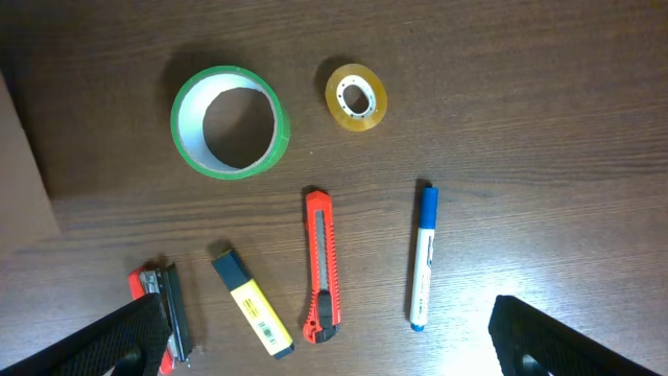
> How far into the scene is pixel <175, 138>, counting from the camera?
~0.268 metres
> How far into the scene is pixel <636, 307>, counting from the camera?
~0.334 metres
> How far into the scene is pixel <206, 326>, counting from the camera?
~0.337 metres
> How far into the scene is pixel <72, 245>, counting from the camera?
~0.329 metres
